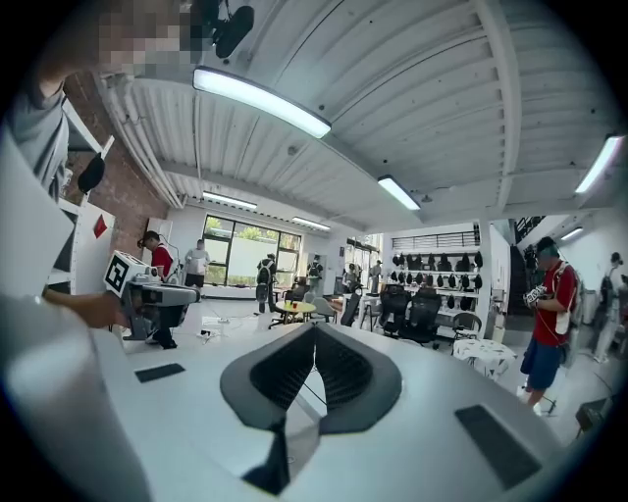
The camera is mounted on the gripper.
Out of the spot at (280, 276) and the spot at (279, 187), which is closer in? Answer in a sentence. The spot at (279, 187) is in front.
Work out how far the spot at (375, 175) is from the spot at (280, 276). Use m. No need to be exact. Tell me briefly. 4.4 meters or so.
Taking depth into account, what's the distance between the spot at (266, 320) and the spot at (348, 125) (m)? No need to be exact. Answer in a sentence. It's about 3.8 meters.
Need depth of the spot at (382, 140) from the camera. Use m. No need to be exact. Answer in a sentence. That's 1.5 meters.
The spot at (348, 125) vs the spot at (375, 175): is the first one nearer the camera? yes
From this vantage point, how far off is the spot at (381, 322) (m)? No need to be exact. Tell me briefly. 2.4 meters.
